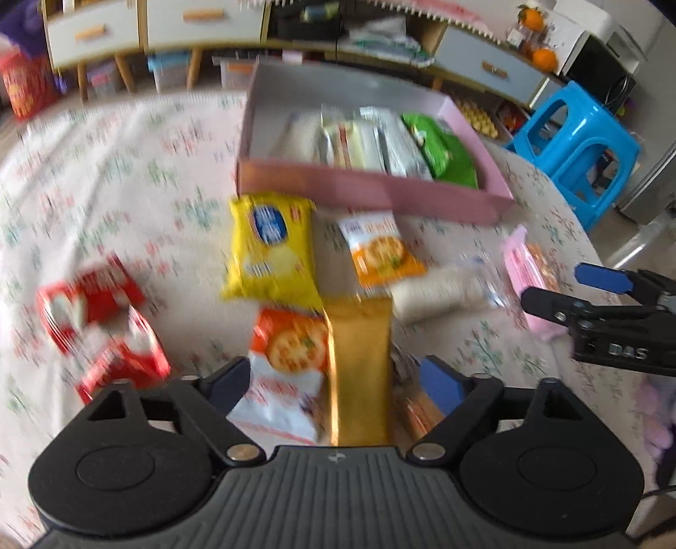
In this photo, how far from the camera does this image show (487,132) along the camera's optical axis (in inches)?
41.77

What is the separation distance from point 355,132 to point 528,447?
0.937 ft

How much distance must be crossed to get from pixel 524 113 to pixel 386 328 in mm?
1380

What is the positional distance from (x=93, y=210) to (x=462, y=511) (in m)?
0.291

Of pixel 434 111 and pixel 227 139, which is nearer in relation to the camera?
pixel 227 139

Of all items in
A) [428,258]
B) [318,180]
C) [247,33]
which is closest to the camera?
[318,180]

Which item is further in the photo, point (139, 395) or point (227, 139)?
point (227, 139)

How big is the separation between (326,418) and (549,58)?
1.338 metres

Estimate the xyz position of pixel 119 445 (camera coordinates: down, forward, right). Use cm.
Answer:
(3.5, 5.1, -4.7)

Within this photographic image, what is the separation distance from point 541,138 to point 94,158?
135.1cm

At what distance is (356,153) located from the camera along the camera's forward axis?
0.868ft

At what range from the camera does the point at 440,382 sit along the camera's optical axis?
0.392 feet

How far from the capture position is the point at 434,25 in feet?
2.349

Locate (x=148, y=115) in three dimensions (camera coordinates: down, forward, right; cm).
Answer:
(-18.7, 26.0, -20.3)

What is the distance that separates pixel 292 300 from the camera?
19.0 centimetres

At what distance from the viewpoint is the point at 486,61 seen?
0.781 meters

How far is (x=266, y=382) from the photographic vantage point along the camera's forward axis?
165 mm

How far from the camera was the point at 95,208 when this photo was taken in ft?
0.653

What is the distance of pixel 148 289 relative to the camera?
0.183 m

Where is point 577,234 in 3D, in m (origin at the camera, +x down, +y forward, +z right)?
(-0.076, 0.348, 0.346)

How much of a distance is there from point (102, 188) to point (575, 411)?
330mm

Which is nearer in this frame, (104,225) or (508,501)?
(508,501)

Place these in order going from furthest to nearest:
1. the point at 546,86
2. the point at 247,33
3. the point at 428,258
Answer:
1. the point at 546,86
2. the point at 247,33
3. the point at 428,258
